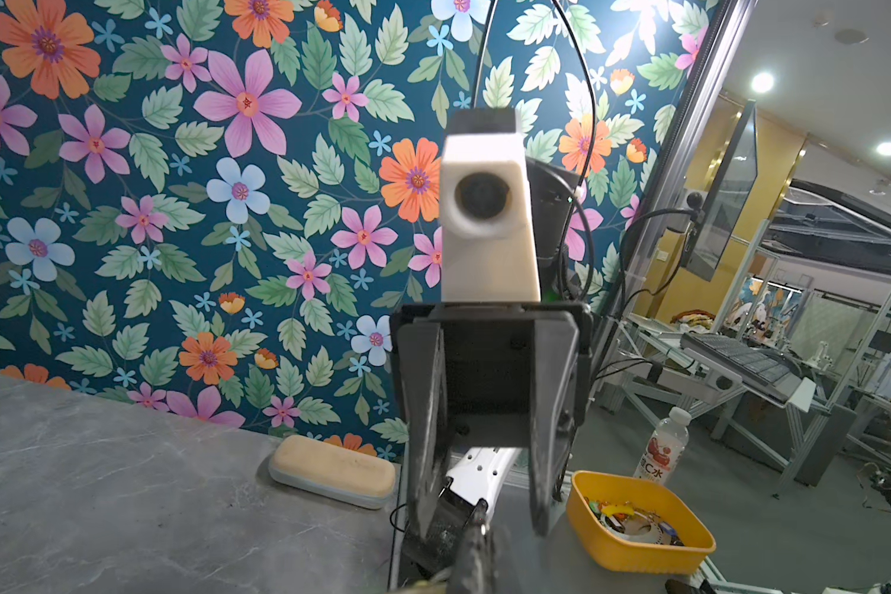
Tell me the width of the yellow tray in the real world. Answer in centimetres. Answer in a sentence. The physical width of the yellow tray comes out to 25.6 centimeters.
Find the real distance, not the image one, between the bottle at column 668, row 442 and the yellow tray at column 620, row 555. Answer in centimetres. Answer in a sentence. The Euclidean distance from the bottle at column 668, row 442 to the yellow tray at column 620, row 555 measures 29.2 centimeters.
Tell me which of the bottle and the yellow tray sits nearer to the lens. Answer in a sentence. For the bottle versus the yellow tray, closer to the camera is the yellow tray.
